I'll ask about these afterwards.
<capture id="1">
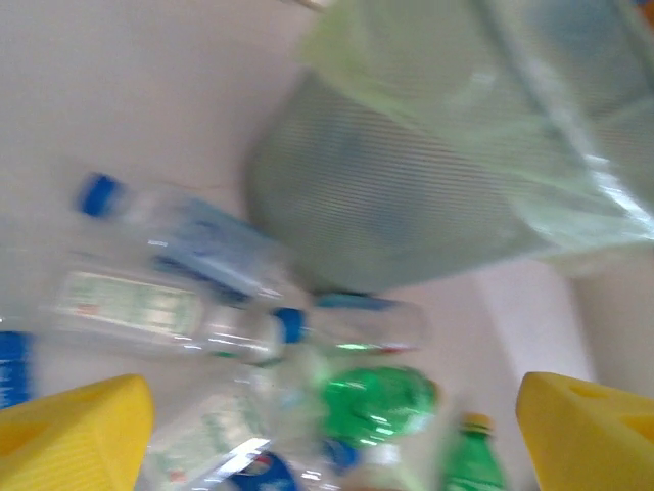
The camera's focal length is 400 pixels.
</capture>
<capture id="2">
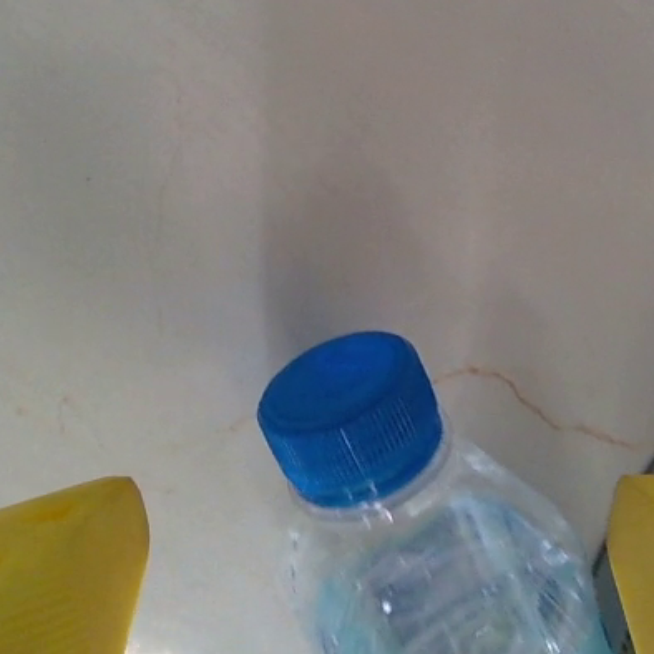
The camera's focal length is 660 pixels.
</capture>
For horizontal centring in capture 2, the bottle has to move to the left.
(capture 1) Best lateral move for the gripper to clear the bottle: right.
